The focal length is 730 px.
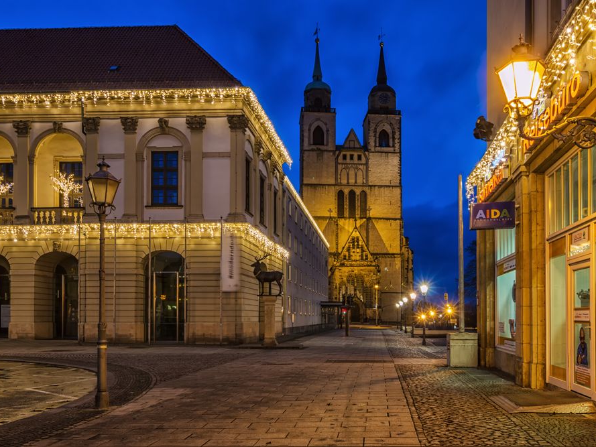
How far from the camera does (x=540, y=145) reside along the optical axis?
12328 millimetres

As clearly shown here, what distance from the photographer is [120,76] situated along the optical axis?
35508mm

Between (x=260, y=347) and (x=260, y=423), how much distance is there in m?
19.9

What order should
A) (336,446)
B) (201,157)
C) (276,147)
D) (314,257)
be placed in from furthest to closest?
(314,257) → (276,147) → (201,157) → (336,446)

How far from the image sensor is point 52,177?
3577 centimetres

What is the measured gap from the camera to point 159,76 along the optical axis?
34.9m

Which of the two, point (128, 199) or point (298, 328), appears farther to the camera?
point (298, 328)

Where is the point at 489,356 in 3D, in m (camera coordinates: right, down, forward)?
(4.80, 3.34, 18.16)

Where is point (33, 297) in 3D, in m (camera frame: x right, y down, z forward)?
(-12.29, 3.42, 33.89)

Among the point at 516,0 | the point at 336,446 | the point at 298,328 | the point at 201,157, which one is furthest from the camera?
the point at 298,328

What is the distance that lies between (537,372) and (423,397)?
2279mm

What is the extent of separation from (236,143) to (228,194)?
2.39m

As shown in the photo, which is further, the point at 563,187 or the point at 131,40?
the point at 131,40

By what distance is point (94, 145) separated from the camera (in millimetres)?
33893

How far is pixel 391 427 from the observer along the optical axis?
29.5 ft

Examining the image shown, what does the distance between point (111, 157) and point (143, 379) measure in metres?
20.1

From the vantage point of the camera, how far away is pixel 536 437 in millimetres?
8157

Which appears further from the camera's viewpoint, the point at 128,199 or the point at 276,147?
the point at 276,147

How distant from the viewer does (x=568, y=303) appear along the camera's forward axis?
1171cm

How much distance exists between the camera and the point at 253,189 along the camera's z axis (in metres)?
36.1

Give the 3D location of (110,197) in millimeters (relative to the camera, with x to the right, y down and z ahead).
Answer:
(-3014, -420, 11707)

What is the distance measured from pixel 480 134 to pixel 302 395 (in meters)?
6.53

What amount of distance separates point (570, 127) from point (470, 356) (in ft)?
29.7
